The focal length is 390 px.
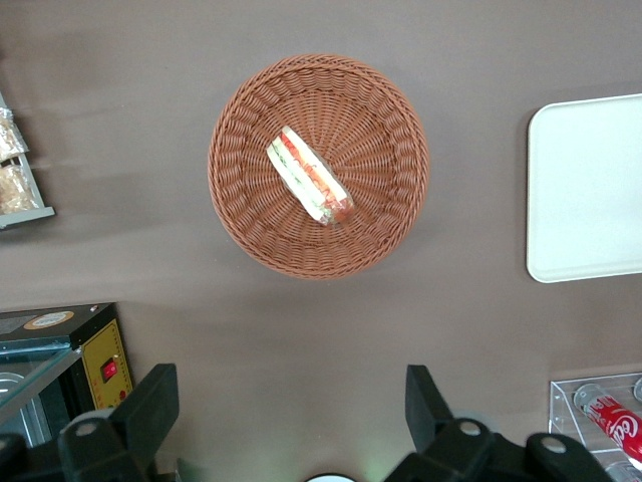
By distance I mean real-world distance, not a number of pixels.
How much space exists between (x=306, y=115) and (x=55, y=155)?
14.53 inches

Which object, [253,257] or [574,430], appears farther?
[574,430]

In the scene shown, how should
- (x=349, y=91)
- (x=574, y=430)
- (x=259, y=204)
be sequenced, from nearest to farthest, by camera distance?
1. (x=349, y=91)
2. (x=259, y=204)
3. (x=574, y=430)

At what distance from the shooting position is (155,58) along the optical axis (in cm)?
53.4

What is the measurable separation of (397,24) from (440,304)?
1.354 ft

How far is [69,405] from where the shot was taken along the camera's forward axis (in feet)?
1.662

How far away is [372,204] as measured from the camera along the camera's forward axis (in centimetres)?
56.8

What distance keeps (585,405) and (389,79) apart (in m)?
0.586

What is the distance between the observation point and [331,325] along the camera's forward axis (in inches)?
24.54

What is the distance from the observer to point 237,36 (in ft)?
1.731

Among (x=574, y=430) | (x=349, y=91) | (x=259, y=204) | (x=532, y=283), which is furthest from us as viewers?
(x=574, y=430)

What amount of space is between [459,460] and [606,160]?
63.5 cm

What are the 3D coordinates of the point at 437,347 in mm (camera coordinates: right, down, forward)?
(186, 165, 632)

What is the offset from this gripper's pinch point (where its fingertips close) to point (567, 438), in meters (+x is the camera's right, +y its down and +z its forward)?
(0.074, -0.004, -0.066)

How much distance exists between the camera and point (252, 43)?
530 millimetres

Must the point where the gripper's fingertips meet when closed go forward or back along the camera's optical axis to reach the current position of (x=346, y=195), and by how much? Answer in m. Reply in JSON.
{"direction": "forward", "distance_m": 0.302}

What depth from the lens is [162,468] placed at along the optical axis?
2.239ft

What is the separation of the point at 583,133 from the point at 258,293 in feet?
1.756

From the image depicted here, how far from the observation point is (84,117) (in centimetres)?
55.0

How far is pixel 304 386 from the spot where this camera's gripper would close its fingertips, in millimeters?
517

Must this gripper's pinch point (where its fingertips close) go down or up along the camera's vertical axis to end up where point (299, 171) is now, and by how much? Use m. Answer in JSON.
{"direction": "up", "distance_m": 0.147}

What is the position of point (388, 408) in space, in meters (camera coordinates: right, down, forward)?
(0.110, 0.274, 0.657)

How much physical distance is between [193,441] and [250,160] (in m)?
0.490

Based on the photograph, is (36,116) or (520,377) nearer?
(36,116)

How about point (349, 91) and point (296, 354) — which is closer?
point (349, 91)

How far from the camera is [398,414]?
0.660 metres

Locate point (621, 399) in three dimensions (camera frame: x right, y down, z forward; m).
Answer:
(0.494, 0.254, 0.643)
